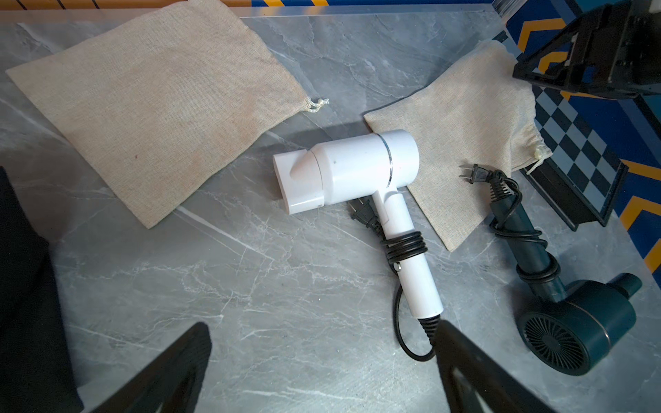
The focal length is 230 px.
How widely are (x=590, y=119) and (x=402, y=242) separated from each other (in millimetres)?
572

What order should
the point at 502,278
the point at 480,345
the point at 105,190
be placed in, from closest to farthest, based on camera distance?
1. the point at 105,190
2. the point at 480,345
3. the point at 502,278

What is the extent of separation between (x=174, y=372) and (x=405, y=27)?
1.747ft

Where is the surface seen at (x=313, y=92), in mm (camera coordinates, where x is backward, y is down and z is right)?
(-330, -147, -14)

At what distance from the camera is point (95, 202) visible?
0.228 meters

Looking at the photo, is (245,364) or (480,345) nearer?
(245,364)

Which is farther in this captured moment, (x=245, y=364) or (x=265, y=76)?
(x=265, y=76)

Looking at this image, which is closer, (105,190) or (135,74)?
(105,190)

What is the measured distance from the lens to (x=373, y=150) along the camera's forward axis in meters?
0.247

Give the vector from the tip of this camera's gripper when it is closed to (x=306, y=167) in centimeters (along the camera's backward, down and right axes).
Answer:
(-14.2, -8.4, -1.8)

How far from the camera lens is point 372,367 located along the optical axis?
250 millimetres

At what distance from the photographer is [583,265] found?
36.8 centimetres

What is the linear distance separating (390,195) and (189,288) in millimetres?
226

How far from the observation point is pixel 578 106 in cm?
49.4

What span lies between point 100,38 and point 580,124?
2.378ft

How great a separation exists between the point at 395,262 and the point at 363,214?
6.3cm

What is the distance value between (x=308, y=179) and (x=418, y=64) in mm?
320

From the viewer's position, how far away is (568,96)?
0.501 meters

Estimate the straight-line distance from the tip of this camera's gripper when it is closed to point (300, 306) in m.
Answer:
0.164

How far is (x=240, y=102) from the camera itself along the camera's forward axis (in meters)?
0.291

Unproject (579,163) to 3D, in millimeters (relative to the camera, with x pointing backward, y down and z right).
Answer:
(-375, -60, 415)

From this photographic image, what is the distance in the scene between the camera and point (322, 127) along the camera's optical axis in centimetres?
31.8

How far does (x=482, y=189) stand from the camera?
1.160ft

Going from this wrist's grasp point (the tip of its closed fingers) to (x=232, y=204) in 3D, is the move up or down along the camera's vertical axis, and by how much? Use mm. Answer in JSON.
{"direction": "up", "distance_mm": 49}

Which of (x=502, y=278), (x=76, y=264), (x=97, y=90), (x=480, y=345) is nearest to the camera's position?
(x=76, y=264)

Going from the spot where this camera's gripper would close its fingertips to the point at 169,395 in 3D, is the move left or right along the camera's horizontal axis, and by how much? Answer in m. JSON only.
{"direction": "left", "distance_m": 0.048}

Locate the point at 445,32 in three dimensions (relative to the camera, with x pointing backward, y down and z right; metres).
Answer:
(-0.447, -0.308, 0.237)
